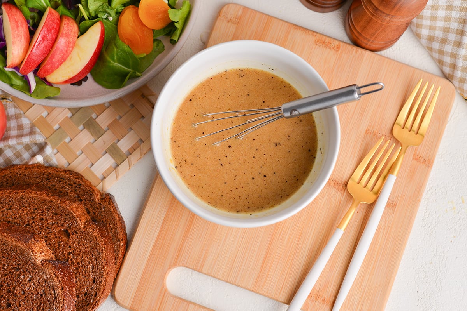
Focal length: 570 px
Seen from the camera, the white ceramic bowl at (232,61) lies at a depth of 0.453m.
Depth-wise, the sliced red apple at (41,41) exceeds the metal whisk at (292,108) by 0.066m.
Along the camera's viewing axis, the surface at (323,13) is 0.497m out.
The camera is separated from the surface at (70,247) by 0.489m.
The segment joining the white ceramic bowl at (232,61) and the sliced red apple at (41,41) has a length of 0.156m.
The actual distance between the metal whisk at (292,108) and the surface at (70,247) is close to 0.233m.
